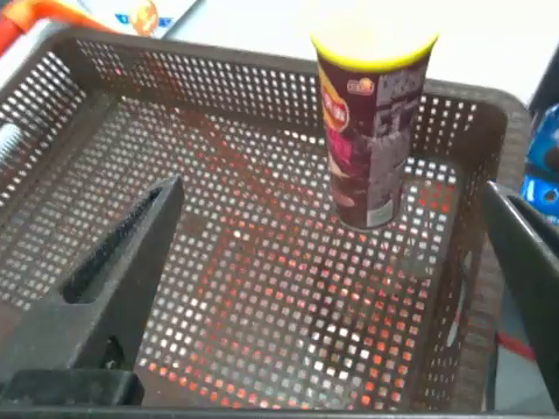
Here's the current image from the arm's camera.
Question: What depth would a depth sensor at the camera report for the point at <531, 397> in m?
Answer: 0.794

Question: How far back from the point at <270, 399> is the point at <181, 247> along the optical axis in m?
Answer: 0.089

Question: Is the point at <153, 386> at a shallower depth than the point at <36, 289>?
Answer: Yes.

Question: Find the depth of the point at <436, 91>. (in m)
Answer: 0.324

Question: Kindly provide the distance between the point at <531, 397> and the point at <36, 289>. (in m)
Answer: 0.954

Question: Report the depth value at the point at <122, 203>. (in m)
Answer: 0.431

